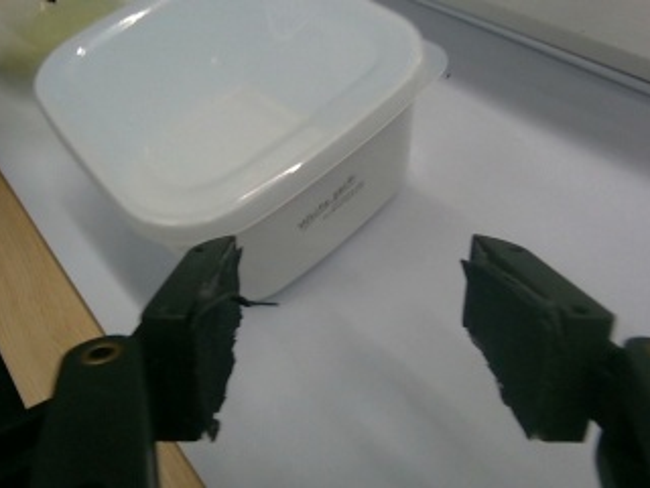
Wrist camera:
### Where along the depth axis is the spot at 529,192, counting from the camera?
approx. 18.5 cm

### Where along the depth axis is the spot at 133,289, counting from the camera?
approx. 18.7 cm

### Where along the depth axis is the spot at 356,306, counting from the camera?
approx. 17.0 cm

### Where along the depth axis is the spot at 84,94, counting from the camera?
approx. 15.5 cm

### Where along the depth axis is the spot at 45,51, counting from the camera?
approx. 29.0 cm

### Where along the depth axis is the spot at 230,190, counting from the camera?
approx. 12.2 cm

